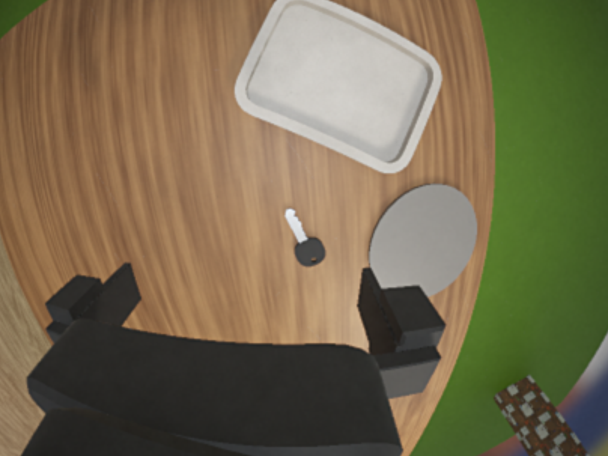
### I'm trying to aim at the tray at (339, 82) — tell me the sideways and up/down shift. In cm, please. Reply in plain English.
Roughly 5.3 cm to the right and 9.4 cm up.

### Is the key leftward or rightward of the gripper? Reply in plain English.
Pretty sure it's right.

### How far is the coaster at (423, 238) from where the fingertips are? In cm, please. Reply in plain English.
Looks like 15.3 cm.

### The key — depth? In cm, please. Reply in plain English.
I'd say 19.2 cm.

